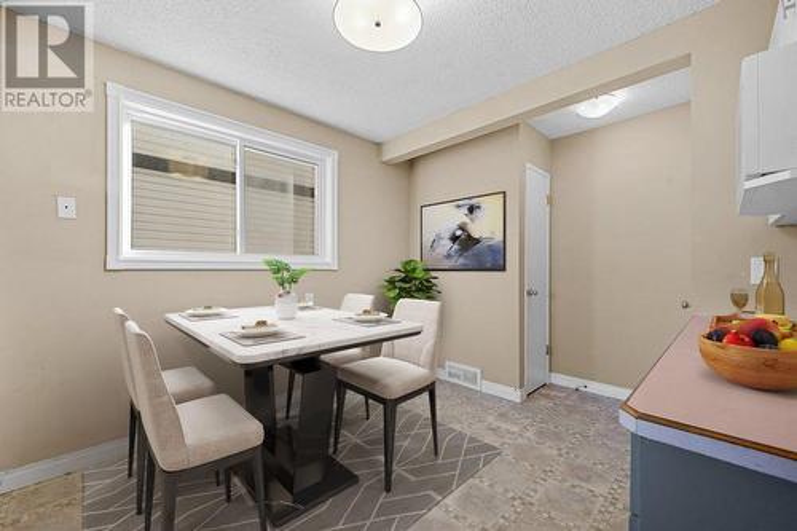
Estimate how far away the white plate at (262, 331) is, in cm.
149.6
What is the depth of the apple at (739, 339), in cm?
84.8
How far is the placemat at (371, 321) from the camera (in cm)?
189.9
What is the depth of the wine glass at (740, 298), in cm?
153.7
